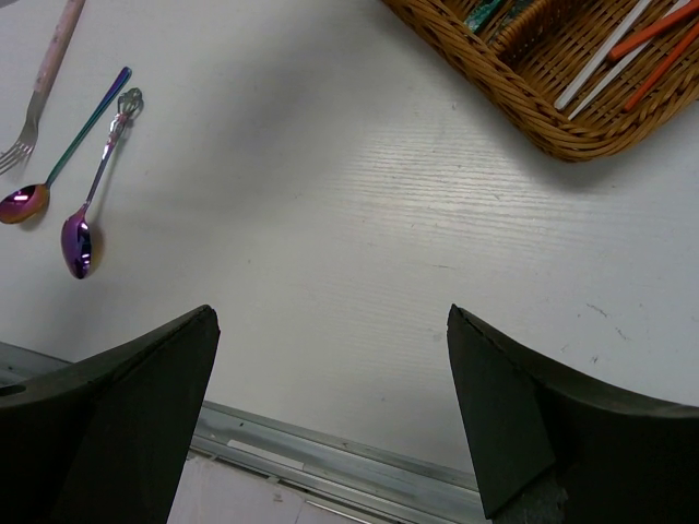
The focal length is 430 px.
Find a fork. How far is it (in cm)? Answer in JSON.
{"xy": [23, 147], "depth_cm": 46.7}
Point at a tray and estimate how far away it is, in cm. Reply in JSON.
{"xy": [525, 66], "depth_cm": 31.9}
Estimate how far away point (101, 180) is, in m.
0.437
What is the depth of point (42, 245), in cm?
45.7
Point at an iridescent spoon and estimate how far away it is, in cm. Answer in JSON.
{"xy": [76, 242], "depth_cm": 42.6}
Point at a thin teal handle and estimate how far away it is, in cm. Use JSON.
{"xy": [125, 75], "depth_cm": 43.0}
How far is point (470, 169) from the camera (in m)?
0.337
